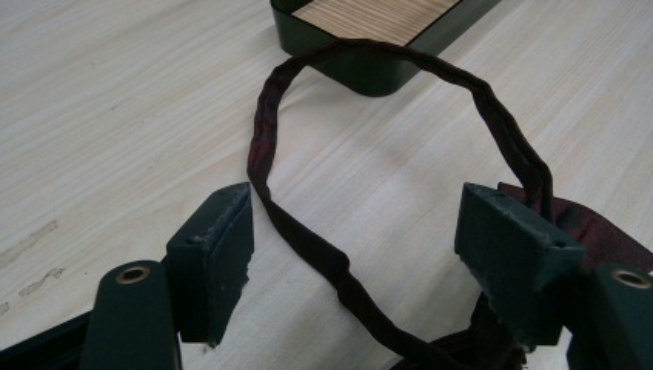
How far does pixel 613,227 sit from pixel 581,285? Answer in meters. approximately 0.086 m
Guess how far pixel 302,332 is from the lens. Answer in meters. approximately 0.131 m
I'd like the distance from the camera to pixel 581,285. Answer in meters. approximately 0.066 m
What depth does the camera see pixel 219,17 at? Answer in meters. approximately 0.254 m
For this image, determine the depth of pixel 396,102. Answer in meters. approximately 0.196 m
